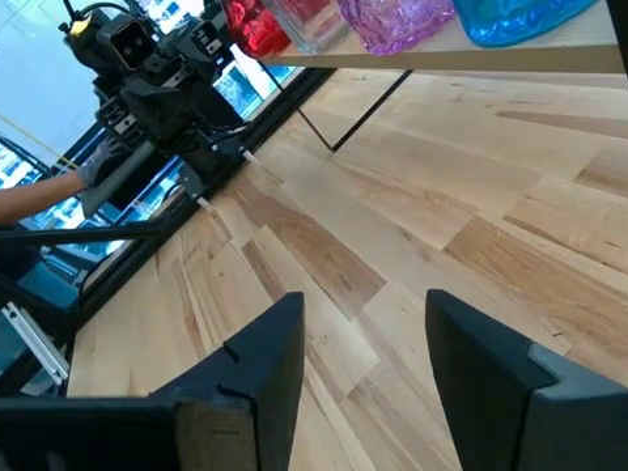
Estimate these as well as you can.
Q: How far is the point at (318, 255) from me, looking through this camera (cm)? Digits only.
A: 42
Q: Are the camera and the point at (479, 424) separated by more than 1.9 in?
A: yes
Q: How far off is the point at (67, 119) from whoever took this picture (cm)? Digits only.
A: 283
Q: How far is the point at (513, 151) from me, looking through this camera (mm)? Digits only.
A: 337
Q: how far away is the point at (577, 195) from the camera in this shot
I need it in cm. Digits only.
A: 27
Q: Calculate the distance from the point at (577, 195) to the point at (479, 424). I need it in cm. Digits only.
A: 25
